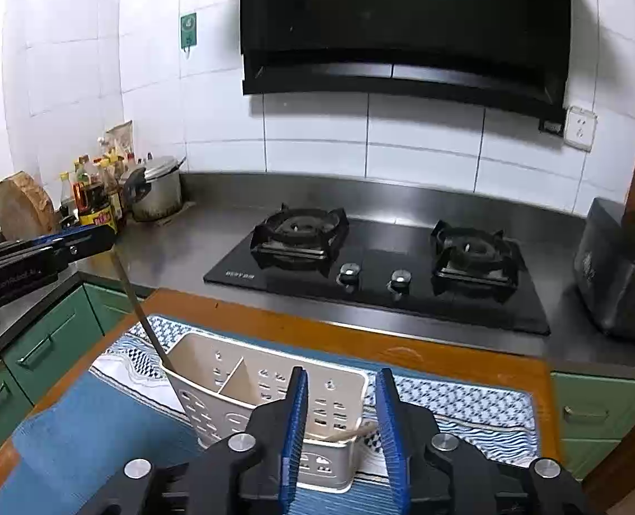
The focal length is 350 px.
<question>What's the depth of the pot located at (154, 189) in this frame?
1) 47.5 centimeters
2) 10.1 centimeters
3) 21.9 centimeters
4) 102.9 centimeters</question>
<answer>4) 102.9 centimeters</answer>
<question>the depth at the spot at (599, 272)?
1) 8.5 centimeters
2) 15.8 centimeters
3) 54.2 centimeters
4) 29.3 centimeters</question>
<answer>3) 54.2 centimeters</answer>
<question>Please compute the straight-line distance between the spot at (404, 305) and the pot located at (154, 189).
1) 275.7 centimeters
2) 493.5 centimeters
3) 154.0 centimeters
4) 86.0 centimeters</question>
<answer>4) 86.0 centimeters</answer>
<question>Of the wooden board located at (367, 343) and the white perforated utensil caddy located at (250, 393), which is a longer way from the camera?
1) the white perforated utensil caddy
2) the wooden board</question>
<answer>2) the wooden board</answer>
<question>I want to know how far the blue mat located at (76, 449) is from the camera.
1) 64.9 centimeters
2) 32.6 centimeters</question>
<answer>2) 32.6 centimeters</answer>
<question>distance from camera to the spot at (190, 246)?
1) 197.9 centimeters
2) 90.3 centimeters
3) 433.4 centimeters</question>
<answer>2) 90.3 centimeters</answer>
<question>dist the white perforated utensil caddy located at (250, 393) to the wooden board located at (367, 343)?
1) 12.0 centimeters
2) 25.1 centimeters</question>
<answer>2) 25.1 centimeters</answer>
